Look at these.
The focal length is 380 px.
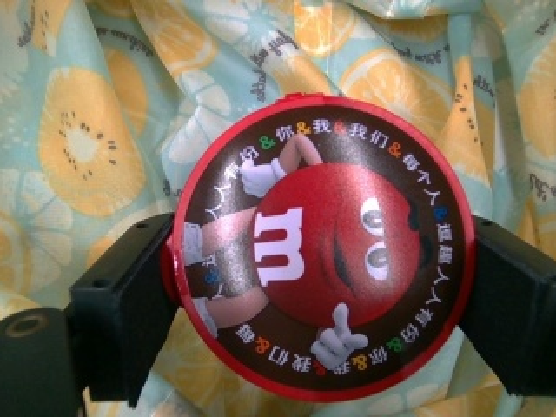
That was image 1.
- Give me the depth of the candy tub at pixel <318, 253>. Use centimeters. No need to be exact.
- 8 cm
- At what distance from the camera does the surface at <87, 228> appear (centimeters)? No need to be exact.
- 13 cm
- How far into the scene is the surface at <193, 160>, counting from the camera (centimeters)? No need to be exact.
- 13 cm
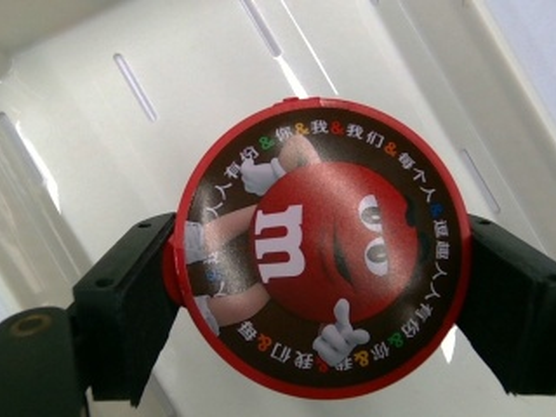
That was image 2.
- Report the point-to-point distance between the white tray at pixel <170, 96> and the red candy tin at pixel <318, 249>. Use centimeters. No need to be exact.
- 12 cm
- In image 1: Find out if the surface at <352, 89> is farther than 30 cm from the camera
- no
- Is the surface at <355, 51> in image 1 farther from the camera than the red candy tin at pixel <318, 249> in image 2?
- yes
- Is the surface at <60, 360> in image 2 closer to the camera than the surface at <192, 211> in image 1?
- yes
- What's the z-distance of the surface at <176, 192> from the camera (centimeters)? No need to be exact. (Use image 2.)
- 17 cm
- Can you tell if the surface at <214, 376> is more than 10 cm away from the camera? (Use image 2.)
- yes
